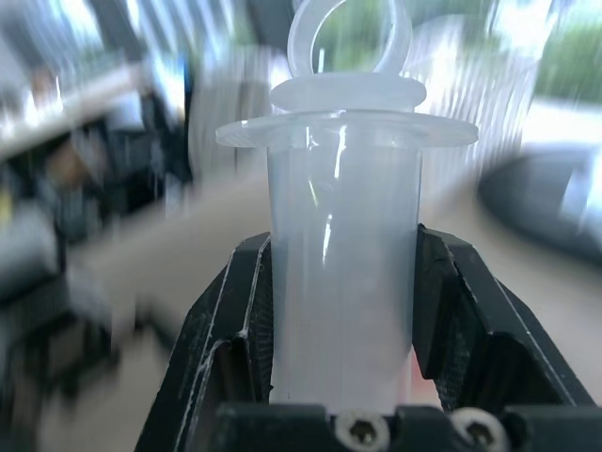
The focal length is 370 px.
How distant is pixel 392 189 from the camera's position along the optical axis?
0.261ft

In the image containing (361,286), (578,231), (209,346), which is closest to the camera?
(209,346)

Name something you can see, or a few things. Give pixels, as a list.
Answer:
- large clear plastic syringe (343,255)

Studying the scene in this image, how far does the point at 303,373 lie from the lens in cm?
8.9

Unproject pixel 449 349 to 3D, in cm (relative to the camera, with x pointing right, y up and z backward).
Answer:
(3.0, -2.4, -7.2)

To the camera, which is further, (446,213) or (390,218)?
(446,213)

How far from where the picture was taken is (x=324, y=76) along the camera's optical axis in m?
0.081

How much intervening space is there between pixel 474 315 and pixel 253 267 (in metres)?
0.042

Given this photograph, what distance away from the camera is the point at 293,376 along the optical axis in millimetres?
91

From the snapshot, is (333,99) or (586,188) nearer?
(333,99)

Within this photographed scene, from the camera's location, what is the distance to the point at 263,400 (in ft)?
0.238

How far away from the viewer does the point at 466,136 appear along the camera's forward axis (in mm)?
86

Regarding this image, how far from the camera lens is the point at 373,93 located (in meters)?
0.080

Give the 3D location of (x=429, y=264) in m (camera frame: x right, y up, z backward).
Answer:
(0.029, -0.008, -0.080)

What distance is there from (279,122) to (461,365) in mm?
59

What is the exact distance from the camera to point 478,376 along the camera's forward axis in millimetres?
63

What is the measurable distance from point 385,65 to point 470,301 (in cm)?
6.2

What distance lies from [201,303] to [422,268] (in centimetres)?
4.8
